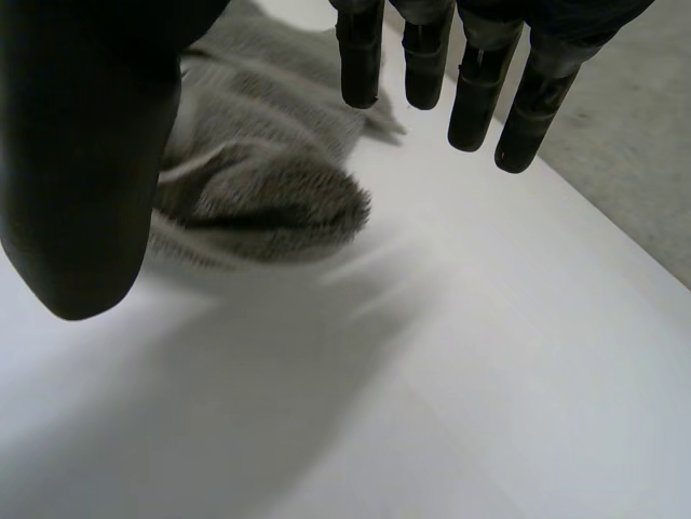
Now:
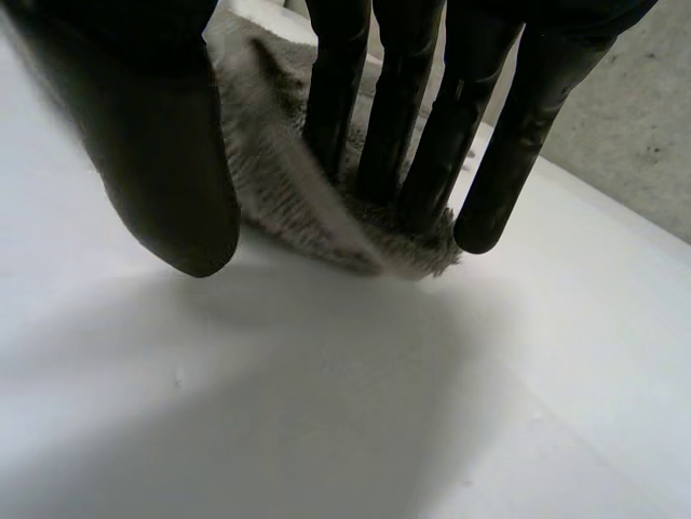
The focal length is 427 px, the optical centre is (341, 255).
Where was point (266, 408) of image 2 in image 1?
[205, 398]
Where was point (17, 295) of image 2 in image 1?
[25, 325]
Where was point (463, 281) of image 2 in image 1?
[366, 277]
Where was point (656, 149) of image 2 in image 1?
[582, 115]
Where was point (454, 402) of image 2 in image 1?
[336, 383]
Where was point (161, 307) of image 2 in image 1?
[130, 326]
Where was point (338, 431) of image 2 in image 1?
[253, 410]
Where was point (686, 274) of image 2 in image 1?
[572, 240]
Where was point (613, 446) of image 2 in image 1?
[444, 405]
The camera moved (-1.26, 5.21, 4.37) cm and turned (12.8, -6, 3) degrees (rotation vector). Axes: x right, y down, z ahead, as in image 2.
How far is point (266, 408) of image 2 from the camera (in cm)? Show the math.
Same point in image 1: (205, 398)
Lens distortion: small
With the camera's turn undone = (205, 398) rotated by (-12.8, 6, -3) degrees = (252, 515)
Disparity in y = 515 - 408 = 107 px
Pixels from centre = 515 - 255 = 260 px
Depth = (focal length * move down - pixels from centre * move ahead) / disparity = (427 * 5.21 - 260 * 4.37) / 107 = (2224.67 - 1136.2) / 107 = 1088.47 / 107 = 10.2 cm
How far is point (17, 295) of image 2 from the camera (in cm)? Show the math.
Same point in image 1: (25, 325)
Lens distortion: small
With the camera's turn undone = (25, 325) rotated by (-12.8, 6, -3) degrees = (78, 435)
Disparity in y = 435 - 295 = 140 px
Pixels from centre = 435 - 255 = 180 px
Depth = (focal length * move down - pixels from centre * move ahead) / disparity = (427 * 5.21 - 180 * 4.37) / 140 = (2224.67 - 786.6) / 140 = 1438.07 / 140 = 10.3 cm
